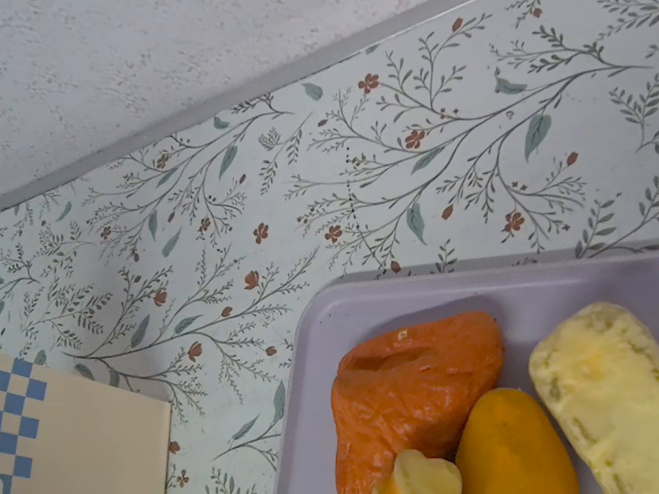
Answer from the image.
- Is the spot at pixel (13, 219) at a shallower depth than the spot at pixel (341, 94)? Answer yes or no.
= No.
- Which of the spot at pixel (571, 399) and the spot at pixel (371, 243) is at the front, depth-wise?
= spot at pixel (571, 399)
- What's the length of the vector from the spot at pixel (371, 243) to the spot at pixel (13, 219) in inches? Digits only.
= 20.3
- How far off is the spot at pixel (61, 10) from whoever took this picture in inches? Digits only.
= 20.8
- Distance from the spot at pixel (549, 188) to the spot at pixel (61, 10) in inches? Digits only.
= 17.9
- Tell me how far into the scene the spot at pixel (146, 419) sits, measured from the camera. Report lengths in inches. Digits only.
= 16.2
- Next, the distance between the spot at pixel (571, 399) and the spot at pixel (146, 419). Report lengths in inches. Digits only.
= 12.4
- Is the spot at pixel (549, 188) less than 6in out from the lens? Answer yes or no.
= No.
